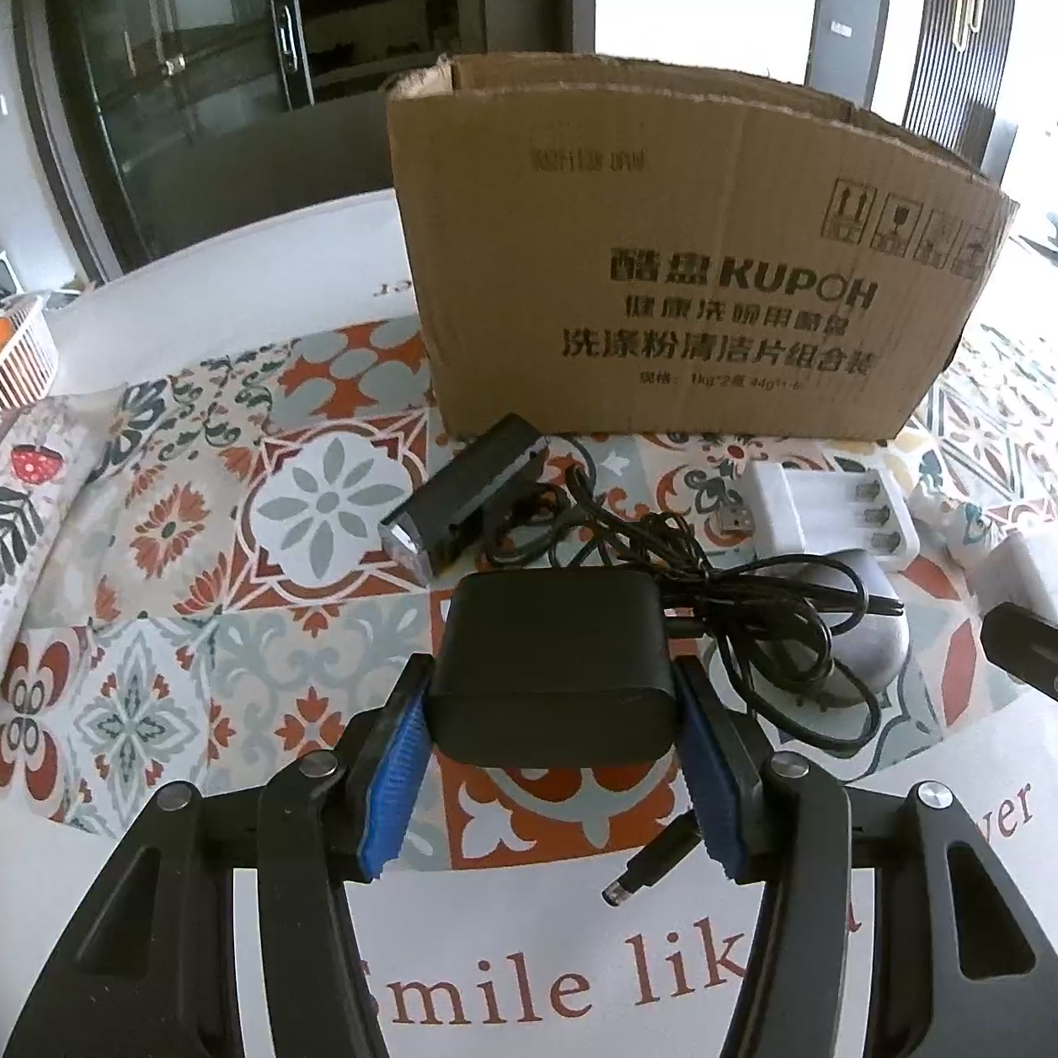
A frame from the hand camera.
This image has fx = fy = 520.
If a sideways scanning beam hits the black flashlight at (x=465, y=502) after the barrel plug at (x=647, y=866), is it travelling toward the left or right?
left
Using pixel coordinates with the origin at the top-left corner, does the barrel plug at (x=647, y=866) have a larger x value than the black flashlight at (x=465, y=502)?
yes
